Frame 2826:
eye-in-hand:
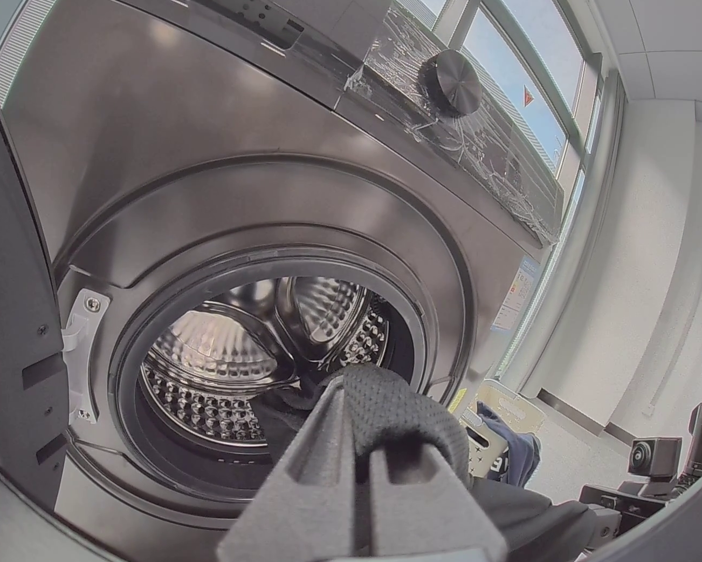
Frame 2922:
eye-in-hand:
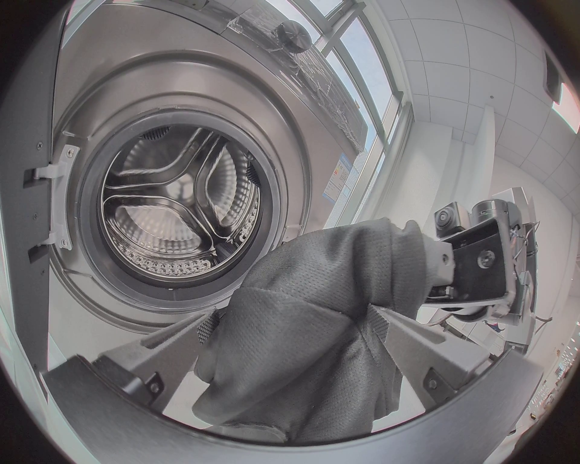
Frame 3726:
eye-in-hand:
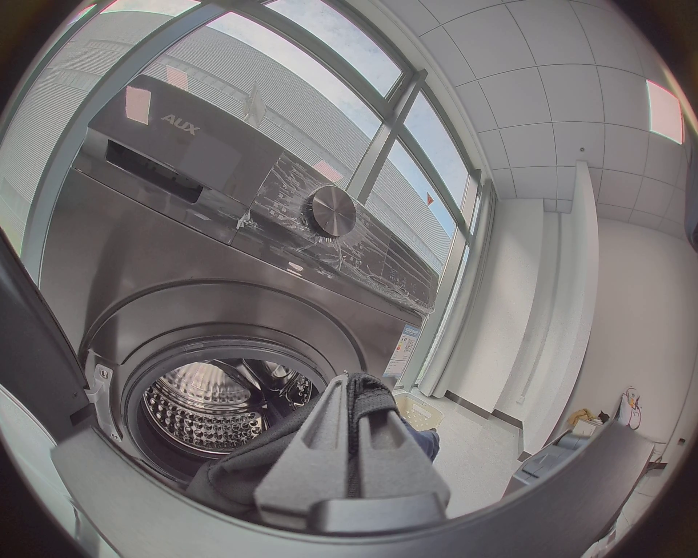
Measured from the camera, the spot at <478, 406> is 163.4 cm away.
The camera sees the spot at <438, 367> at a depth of 187.8 cm.
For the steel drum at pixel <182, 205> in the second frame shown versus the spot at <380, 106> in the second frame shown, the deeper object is the spot at <380, 106> in the second frame shown.
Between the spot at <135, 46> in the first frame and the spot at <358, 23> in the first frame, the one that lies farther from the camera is the spot at <358, 23> in the first frame.
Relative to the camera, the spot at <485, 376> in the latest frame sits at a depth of 171.0 cm.
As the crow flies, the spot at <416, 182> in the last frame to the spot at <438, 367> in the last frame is 191.0 cm.
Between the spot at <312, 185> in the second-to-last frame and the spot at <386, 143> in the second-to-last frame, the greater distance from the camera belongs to the spot at <386, 143> in the second-to-last frame.
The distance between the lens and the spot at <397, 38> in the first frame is 16.2 cm.
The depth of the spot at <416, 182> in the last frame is 146.6 cm.
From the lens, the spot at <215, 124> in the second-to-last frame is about 15.9 cm away.
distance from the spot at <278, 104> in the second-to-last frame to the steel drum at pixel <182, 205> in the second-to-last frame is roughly 38.5 cm
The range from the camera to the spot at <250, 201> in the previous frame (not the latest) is 55.0 cm.
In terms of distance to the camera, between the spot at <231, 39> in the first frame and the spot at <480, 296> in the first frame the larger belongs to the spot at <480, 296> in the first frame.
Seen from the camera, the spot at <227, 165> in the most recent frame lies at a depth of 13.9 cm.
